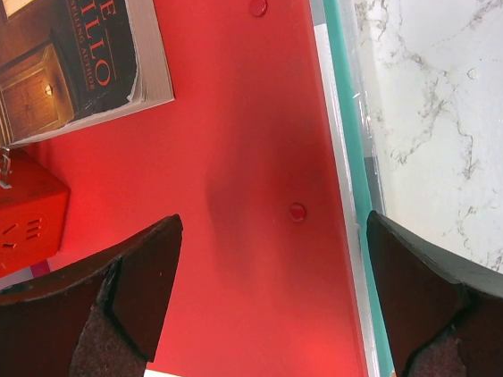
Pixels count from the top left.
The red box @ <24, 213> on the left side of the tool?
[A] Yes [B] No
[A] Yes
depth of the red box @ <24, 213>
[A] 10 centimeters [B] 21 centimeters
[B] 21 centimeters
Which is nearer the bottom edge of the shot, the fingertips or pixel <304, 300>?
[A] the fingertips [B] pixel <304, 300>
[B] pixel <304, 300>
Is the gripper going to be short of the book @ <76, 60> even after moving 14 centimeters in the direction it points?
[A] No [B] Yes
[A] No
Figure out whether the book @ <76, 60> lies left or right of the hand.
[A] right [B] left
[B] left
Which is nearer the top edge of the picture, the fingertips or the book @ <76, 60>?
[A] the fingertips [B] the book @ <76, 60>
[B] the book @ <76, 60>
